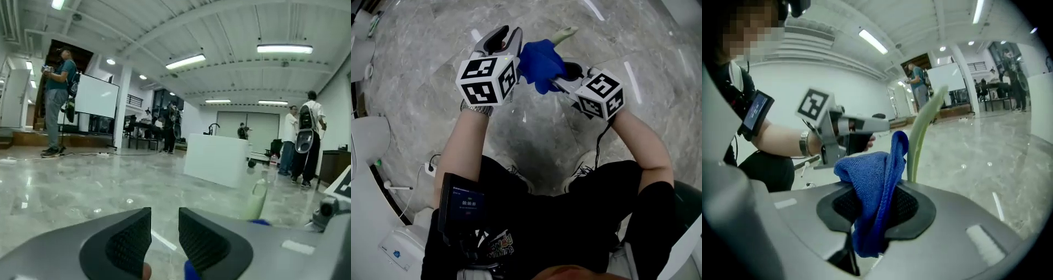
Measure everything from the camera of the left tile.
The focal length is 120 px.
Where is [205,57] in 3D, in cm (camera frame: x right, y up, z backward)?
(88.0, 232.9, -306.3)

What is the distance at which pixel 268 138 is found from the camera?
5.580 metres

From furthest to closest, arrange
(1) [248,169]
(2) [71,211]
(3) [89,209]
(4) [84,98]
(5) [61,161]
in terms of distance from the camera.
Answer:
1. (1) [248,169]
2. (4) [84,98]
3. (5) [61,161]
4. (3) [89,209]
5. (2) [71,211]

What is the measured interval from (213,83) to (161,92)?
4.679m

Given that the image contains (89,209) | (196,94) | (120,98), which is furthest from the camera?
(196,94)

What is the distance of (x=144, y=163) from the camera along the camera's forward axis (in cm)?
188.6

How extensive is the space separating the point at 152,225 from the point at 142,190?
411 mm

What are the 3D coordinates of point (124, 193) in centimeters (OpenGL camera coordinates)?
(-37.9, -39.8, -79.4)

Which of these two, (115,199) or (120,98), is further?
(120,98)

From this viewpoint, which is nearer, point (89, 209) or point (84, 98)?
point (89, 209)

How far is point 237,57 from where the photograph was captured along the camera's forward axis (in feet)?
9.147

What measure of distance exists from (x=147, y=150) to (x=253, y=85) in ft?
14.958

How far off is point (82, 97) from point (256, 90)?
580.3cm

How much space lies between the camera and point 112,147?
2879 millimetres

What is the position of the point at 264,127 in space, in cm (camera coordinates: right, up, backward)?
(465.3, 69.7, -570.6)

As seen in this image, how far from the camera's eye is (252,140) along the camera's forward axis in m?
6.006

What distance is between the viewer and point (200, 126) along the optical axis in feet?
23.237

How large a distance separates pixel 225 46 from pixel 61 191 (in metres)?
3.835

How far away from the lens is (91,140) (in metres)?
2.646

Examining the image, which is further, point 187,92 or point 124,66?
point 187,92

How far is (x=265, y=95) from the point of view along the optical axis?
4.160m

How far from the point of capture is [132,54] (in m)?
3.083

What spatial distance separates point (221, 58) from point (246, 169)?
3.014 m
